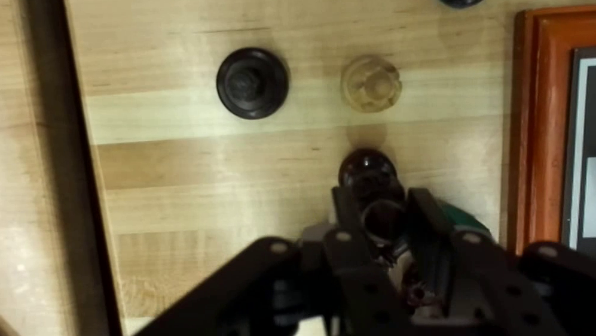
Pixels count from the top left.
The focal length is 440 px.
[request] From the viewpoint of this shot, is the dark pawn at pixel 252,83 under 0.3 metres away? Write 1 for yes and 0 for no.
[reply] 1
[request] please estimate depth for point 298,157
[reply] 0.234 metres.
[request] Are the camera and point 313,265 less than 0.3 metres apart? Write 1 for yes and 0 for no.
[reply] 1
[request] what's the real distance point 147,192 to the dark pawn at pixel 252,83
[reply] 0.088 metres.
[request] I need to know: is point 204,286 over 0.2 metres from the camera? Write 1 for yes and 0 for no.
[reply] 0
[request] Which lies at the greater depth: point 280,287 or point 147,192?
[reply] Point 147,192.
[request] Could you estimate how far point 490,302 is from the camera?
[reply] 0.091 metres.
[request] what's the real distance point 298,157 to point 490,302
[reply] 0.152 metres.
